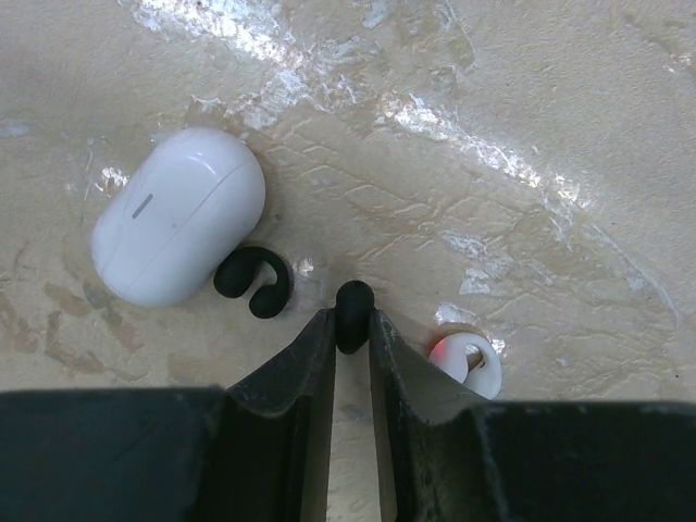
depth of the surface at column 74, row 309
Answer:
16.6 cm
Please tell me the depth of the surface at column 99, row 233 as seen from the camera.
Answer:
13.6 cm
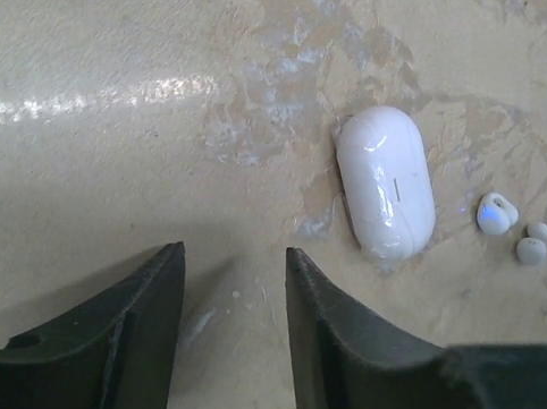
depth of the surface at column 251, row 127
Answer:
16.8 cm
Please tell me the depth of the surface at column 519, row 290 as seen from the camera.
Answer:
28.3 cm
